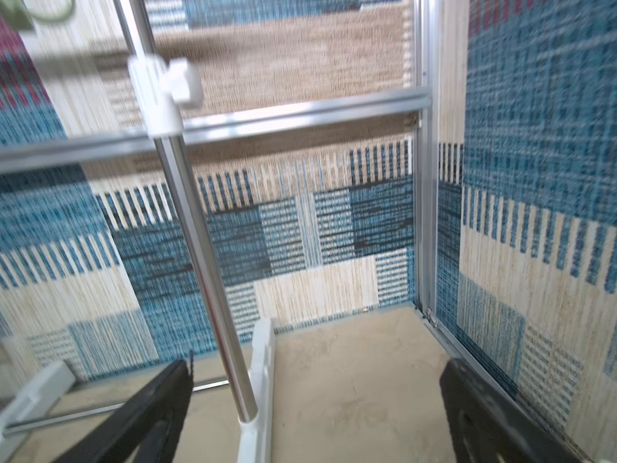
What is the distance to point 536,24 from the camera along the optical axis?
0.24 m

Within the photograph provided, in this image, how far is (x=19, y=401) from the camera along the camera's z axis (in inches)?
17.19

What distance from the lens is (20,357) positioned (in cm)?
50.2

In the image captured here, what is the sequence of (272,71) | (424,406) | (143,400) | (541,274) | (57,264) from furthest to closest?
(57,264), (272,71), (424,406), (541,274), (143,400)

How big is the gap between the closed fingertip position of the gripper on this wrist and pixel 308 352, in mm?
425

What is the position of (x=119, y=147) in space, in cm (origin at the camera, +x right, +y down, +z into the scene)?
(-27.0, -11.3, 38.0)

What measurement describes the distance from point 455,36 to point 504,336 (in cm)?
40.1

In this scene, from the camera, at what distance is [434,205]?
48.2 cm

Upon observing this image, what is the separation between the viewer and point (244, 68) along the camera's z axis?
412mm

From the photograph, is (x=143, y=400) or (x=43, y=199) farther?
(x=43, y=199)

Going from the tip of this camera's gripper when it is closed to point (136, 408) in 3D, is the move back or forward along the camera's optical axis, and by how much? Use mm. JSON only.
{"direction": "back", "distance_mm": 24}

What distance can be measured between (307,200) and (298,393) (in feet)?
1.00

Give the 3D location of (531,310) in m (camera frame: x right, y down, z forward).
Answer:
(0.277, 0.092, 0.313)

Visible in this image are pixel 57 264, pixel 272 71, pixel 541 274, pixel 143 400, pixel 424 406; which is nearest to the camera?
pixel 143 400

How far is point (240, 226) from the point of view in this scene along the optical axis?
0.49 m

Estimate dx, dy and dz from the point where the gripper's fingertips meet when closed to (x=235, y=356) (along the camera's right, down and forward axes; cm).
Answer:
(-8.7, 8.4, 20.8)

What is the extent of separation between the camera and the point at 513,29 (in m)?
0.27

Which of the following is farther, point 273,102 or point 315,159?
point 315,159

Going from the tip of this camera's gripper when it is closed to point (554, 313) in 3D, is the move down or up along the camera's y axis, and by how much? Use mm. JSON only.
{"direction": "down", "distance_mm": 36}

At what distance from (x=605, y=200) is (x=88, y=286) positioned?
28.28 inches

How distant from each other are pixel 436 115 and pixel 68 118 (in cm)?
56.8

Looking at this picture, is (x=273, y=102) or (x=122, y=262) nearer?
(x=273, y=102)

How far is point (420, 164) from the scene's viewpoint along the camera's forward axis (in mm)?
476

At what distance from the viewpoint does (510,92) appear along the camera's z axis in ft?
0.93

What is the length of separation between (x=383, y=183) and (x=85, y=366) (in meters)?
0.67

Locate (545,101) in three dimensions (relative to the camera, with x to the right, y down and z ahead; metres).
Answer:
(0.235, -0.120, 0.248)

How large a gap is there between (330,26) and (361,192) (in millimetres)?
258
